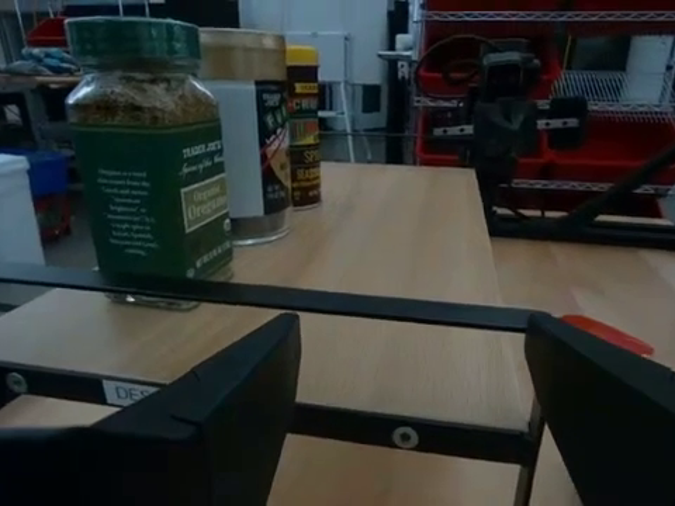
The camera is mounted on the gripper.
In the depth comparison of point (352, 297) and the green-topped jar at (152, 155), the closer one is point (352, 297).
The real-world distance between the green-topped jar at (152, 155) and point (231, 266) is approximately 2.7 inches.
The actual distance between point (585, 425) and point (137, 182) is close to 6.3 inches.
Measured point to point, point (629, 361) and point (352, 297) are 2.7 inches apart.
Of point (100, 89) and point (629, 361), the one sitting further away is point (100, 89).
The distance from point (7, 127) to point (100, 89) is 168.3 inches.
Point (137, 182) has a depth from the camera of 6.8 inches.
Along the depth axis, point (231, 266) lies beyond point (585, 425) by 5.6 inches.
